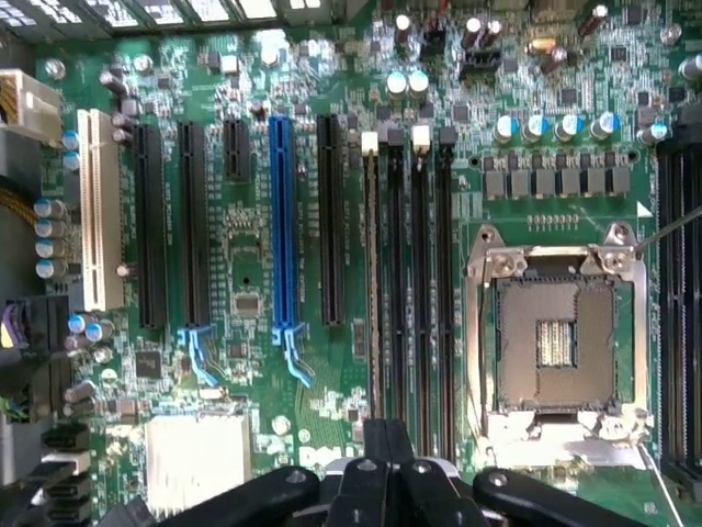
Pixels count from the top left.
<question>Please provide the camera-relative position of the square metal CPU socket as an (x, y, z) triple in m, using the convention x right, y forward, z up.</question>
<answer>[0.089, 0.186, -0.024]</answer>
